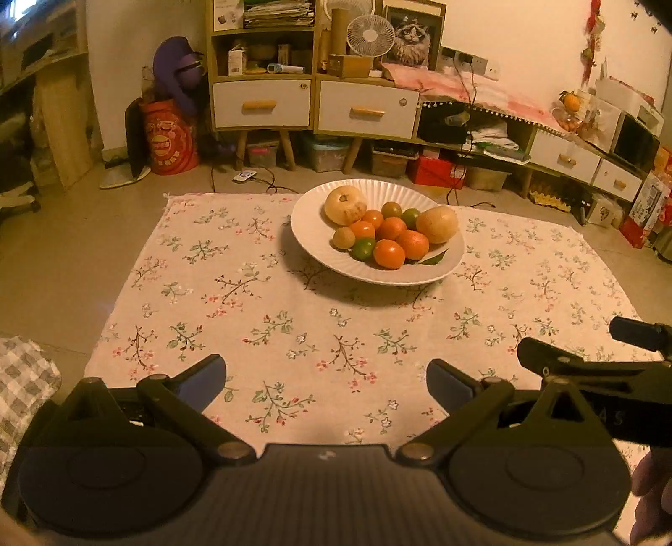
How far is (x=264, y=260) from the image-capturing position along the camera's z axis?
0.359m

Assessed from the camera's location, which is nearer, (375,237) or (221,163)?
(375,237)

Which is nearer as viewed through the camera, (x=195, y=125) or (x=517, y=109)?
(x=517, y=109)

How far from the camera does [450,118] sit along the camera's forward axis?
0.990 meters

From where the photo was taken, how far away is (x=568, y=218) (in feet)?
3.994

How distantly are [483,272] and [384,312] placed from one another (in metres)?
0.163

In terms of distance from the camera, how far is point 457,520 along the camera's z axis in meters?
0.039

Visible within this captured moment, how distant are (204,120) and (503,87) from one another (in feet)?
4.609

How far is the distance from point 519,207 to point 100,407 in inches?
60.13

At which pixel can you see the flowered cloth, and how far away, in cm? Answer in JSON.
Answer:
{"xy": [261, 294], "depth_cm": 32.5}

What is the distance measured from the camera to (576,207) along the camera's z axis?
1.226 m

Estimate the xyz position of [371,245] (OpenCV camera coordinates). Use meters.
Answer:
(0.050, -0.046, 0.342)

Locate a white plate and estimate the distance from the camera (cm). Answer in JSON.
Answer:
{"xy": [311, 227], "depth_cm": 36.6}

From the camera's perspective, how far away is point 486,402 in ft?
0.251

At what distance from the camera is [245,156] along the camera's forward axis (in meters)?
1.219

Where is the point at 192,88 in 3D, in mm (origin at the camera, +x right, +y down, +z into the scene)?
(-527, -783, 964)

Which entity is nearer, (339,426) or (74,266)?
(339,426)

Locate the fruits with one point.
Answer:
[388,234]

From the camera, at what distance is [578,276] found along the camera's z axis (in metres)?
0.389

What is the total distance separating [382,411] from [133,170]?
1.376m
